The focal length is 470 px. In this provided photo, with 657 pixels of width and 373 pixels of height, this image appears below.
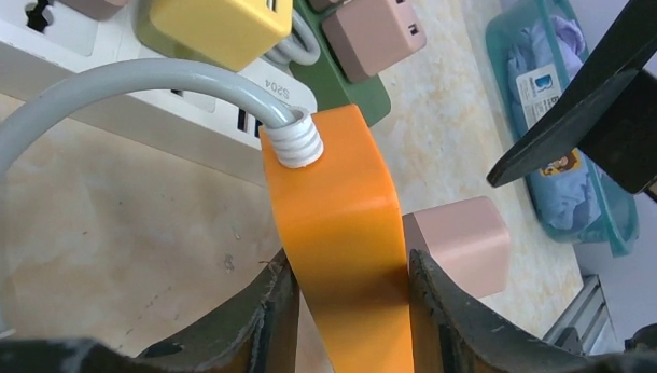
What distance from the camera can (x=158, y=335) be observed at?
18.6 cm

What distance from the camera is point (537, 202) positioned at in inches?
22.22

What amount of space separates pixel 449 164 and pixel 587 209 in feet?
0.737

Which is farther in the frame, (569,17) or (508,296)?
(569,17)

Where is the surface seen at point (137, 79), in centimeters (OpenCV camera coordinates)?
(-4.2, -2.4, 10.7)

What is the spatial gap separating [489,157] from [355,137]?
409 millimetres

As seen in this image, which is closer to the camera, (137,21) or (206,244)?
(137,21)

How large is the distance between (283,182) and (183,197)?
106 millimetres

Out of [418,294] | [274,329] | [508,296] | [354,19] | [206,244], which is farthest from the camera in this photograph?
[508,296]

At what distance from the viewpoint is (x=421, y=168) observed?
0.381 m

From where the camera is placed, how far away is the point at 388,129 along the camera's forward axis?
0.357 meters

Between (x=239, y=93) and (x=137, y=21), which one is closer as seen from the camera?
(x=239, y=93)

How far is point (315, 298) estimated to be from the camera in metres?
0.129

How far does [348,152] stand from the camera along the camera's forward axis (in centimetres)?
12.4

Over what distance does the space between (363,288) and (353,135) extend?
0.141 feet

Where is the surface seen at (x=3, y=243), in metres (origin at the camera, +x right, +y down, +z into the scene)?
(-0.107, 0.019, 0.157)

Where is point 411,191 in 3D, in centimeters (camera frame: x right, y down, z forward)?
(6.5, 0.4, 35.9)

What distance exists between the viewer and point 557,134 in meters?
0.199

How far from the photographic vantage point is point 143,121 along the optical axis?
18.8cm

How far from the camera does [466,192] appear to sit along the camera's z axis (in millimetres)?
434

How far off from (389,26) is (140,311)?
0.181 metres

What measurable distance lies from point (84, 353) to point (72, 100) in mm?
89

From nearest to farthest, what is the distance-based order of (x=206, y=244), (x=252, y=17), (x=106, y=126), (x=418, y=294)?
(x=418, y=294), (x=252, y=17), (x=106, y=126), (x=206, y=244)
